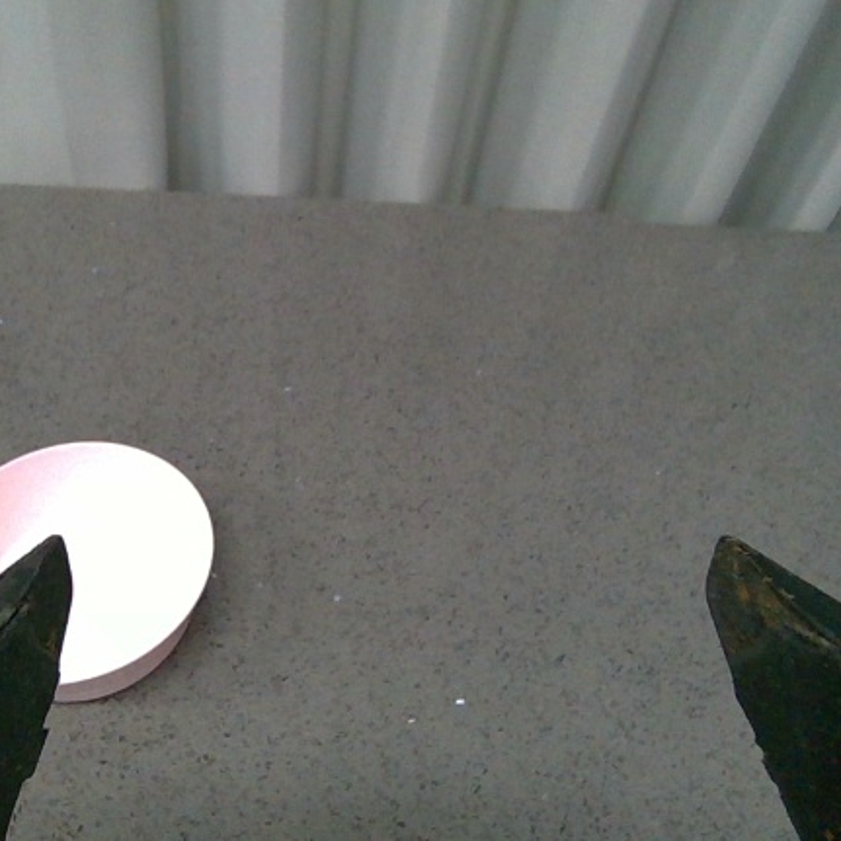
Q: how far till the fingertips are even with the bowl at (x=129, y=518)
Reply in plain English.
A: About 227 mm.
Q: Lateral offset direction of the bowl at (x=129, y=518) relative to the TCP: left or right? Reply in plain English.
A: Easy: left.
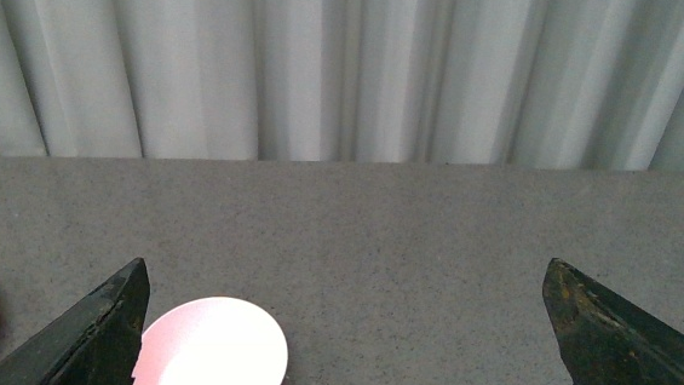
Q: how far till the fingertips are even with the bowl at (x=208, y=373)
Reply in plain English.
A: About 188 mm.
Q: Lateral offset direction of the bowl at (x=208, y=373) relative to the TCP: left or right? Reply in plain English.
A: Easy: left.
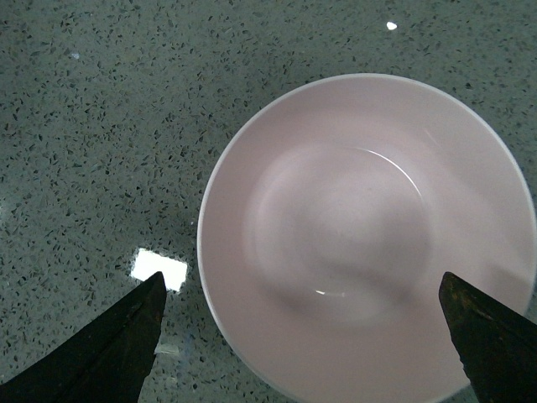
Q: how far till the fingertips are even with the plate at (x=366, y=186)
Reply in plain English.
A: About 62 mm.
Q: Lateral offset direction of the plate at (x=366, y=186) relative to the TCP: left or right? Reply in plain English.
A: Easy: right.
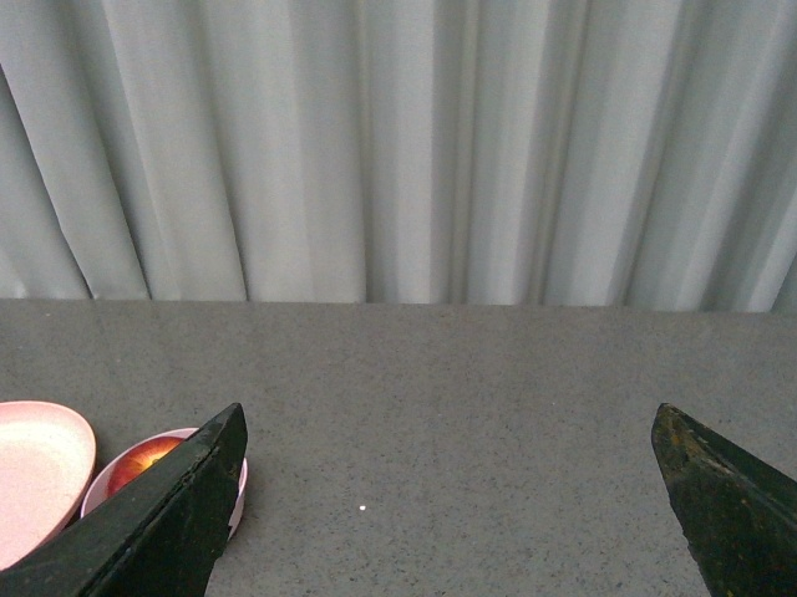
Q: how far till the fingertips are even with the apple at (x=145, y=454)
Reply in plain English.
A: About 220 mm.
Q: Lateral offset direction of the apple at (x=145, y=454) relative to the TCP: left or right? Reply in plain English.
A: Easy: left.
